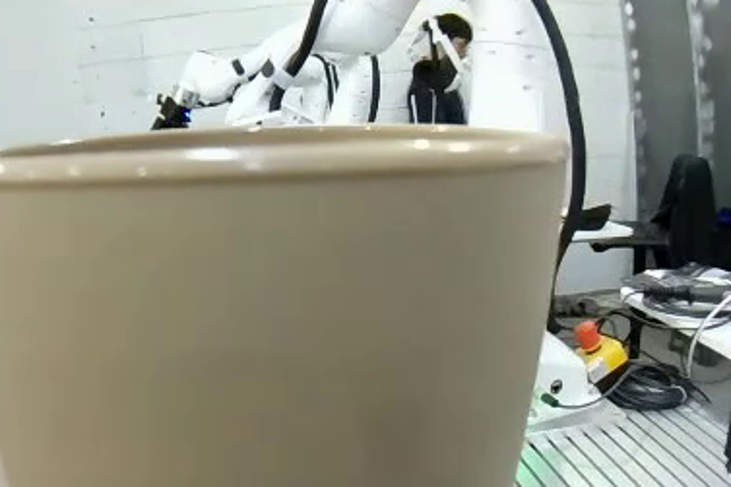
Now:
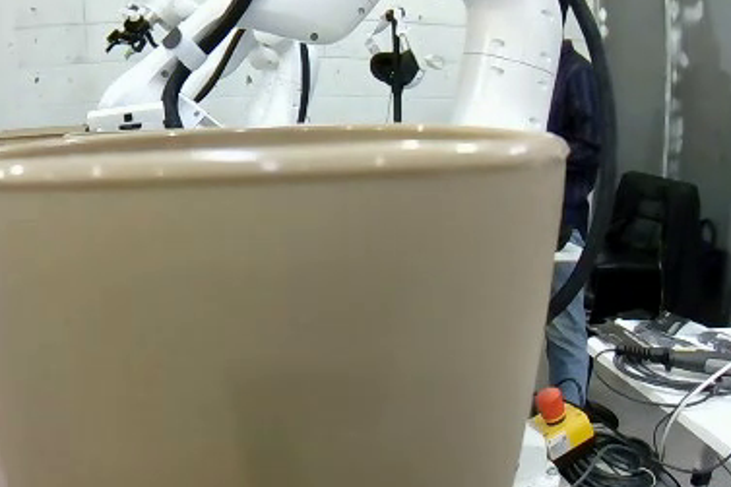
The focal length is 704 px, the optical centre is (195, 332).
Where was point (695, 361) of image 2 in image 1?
[713, 294]
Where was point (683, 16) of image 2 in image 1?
[702, 2]
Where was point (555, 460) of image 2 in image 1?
[595, 383]
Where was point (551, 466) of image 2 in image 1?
[592, 387]
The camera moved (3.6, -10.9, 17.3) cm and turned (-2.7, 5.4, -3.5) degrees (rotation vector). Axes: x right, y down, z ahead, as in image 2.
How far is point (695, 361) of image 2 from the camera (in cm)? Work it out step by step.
In image 1: (713, 294)
Lens distortion: too large to triangulate
Depth by eye ≈ 91.1 cm
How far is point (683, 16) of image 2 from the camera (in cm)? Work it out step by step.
In image 1: (702, 2)
Lens distortion: too large to triangulate
Depth by eye ≈ 257.9 cm
